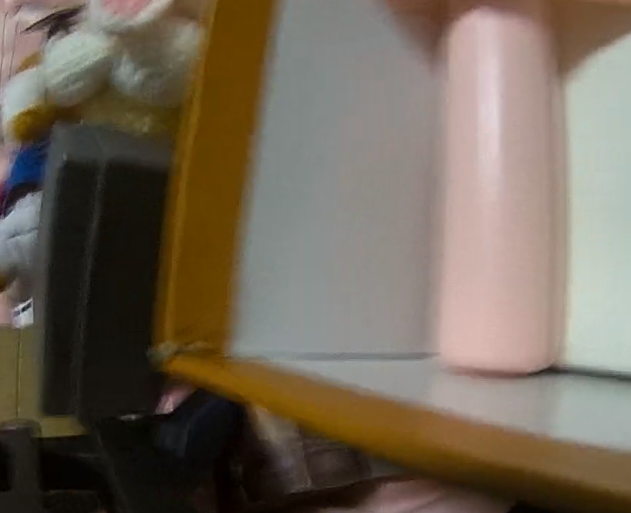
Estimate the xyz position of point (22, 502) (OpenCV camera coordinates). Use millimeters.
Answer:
(-41, 34, 63)

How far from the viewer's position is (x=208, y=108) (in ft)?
0.354

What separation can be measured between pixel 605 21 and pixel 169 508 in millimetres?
142

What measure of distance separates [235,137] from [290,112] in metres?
0.015

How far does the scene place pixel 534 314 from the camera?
11.7cm

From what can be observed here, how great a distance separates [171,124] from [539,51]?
5.44 inches

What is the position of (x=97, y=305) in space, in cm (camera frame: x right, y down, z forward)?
(-5.5, 1.2, 13.0)

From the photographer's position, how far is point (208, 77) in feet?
0.355

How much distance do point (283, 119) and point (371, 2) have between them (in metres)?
0.042

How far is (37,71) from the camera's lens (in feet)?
0.672

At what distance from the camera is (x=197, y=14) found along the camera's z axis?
7.27 inches

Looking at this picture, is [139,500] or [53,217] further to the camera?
[53,217]

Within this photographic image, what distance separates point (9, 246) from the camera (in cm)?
18.8

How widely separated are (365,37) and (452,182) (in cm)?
4.2

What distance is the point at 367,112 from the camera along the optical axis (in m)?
0.128

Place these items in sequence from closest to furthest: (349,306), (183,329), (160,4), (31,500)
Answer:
(31,500) < (183,329) < (349,306) < (160,4)

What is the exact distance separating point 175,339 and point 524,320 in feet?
0.244

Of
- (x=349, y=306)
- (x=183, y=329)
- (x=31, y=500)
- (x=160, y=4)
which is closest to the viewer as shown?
(x=31, y=500)

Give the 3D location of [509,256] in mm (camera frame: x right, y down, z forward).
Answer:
(43, 0, 119)

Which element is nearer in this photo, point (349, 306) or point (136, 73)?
point (349, 306)

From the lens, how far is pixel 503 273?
0.118 meters

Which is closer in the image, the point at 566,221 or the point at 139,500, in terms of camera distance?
the point at 139,500

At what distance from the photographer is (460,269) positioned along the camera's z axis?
0.404 feet
